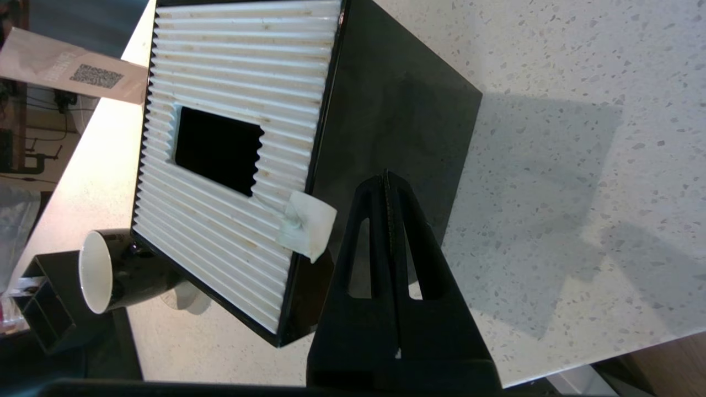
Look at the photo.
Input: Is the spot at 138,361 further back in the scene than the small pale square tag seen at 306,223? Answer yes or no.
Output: Yes.
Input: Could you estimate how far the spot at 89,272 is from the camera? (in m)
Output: 0.405 m.
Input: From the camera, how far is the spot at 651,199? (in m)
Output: 0.191 m.
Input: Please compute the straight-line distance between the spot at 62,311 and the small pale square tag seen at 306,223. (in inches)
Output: 26.0 in.
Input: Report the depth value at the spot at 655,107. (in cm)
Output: 18.9 cm.
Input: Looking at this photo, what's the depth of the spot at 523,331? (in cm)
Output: 22.9 cm.
